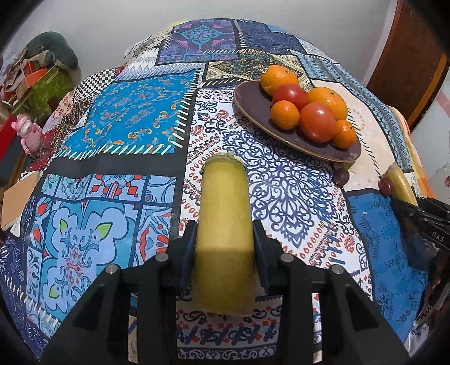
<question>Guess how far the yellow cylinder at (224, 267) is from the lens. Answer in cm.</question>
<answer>The depth is 8.6cm.</answer>
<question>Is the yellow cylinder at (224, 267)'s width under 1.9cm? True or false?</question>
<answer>false</answer>
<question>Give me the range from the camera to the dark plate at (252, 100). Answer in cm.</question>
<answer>It's 21.5cm away.</answer>
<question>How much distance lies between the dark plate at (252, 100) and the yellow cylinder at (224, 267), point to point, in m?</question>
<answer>It comes to 0.207m.</answer>
